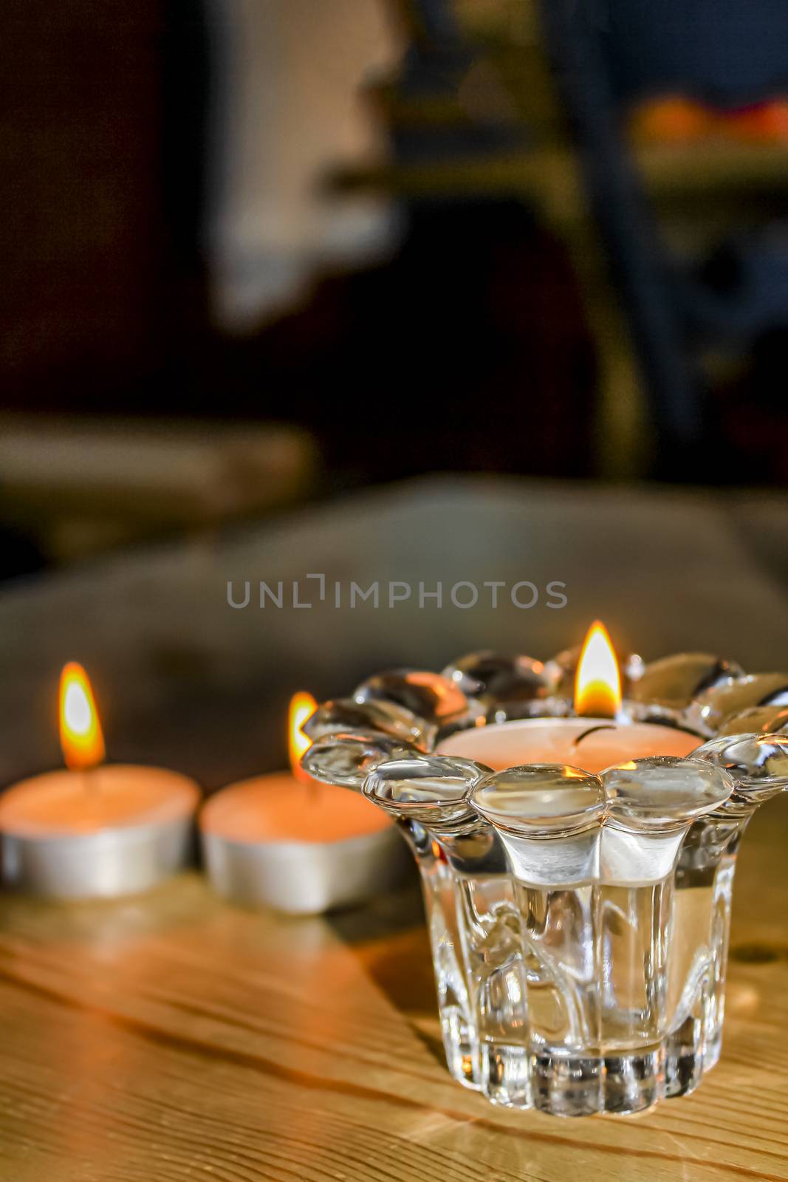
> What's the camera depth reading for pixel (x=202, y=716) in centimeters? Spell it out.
forty-two centimetres
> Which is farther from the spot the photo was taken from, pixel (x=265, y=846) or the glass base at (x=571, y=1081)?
pixel (x=265, y=846)
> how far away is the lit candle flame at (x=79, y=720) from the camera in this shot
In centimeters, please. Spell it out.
thirty-five centimetres
